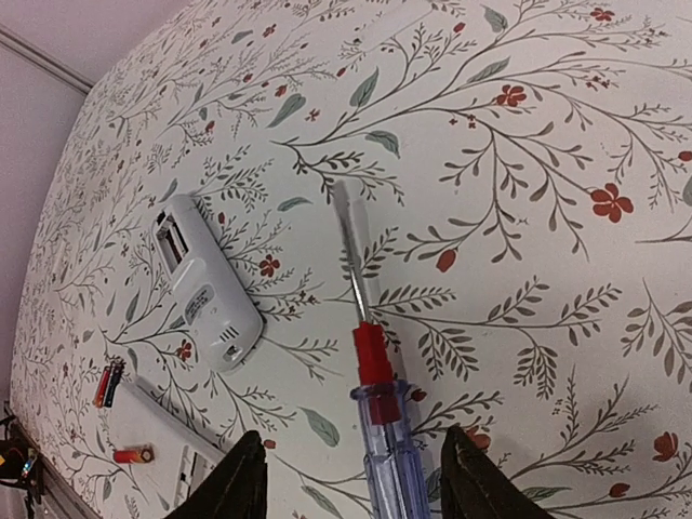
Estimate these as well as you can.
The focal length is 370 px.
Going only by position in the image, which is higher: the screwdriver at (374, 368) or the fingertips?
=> The screwdriver at (374, 368)
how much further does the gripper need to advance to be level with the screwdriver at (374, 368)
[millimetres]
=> Roughly 46 mm
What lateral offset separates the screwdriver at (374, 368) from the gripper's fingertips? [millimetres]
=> 9 mm right
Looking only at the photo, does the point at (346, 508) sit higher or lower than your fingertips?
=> Lower
